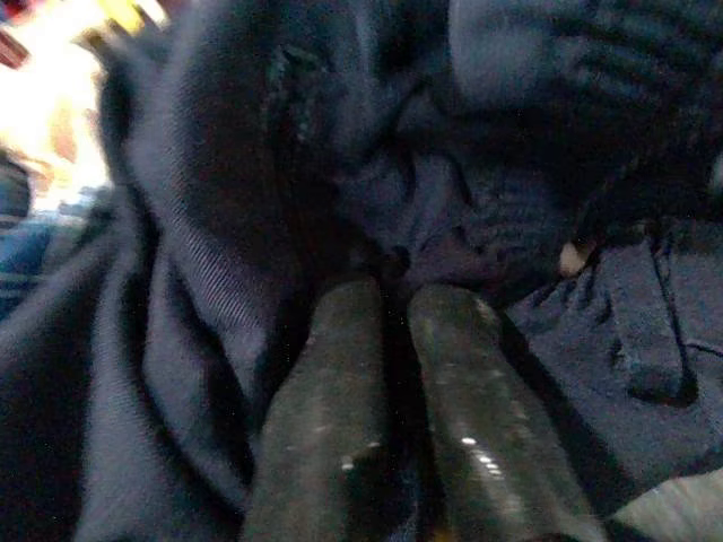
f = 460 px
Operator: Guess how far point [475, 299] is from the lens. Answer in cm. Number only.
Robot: 8.5
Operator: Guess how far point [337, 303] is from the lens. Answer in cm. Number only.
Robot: 8.1
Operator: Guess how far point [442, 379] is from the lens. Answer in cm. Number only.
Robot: 6.2
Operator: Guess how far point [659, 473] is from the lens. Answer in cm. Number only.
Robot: 8.9
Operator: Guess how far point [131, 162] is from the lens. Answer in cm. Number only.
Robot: 8.5
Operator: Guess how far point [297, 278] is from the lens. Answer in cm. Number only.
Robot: 9.3
